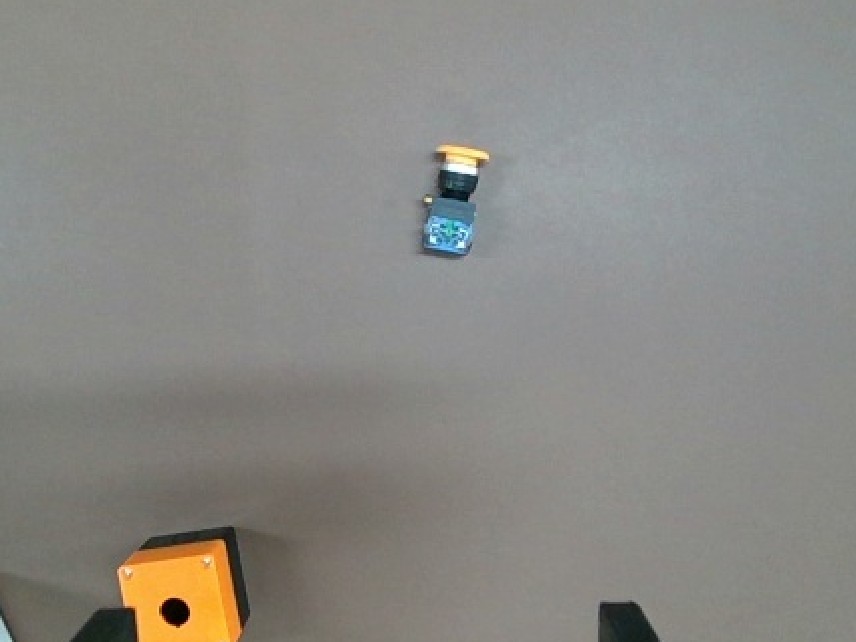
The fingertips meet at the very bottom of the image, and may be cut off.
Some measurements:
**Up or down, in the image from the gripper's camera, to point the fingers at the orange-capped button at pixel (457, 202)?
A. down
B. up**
B

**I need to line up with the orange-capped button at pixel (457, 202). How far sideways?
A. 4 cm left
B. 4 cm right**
B

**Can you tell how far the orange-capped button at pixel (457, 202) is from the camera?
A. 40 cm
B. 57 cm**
B

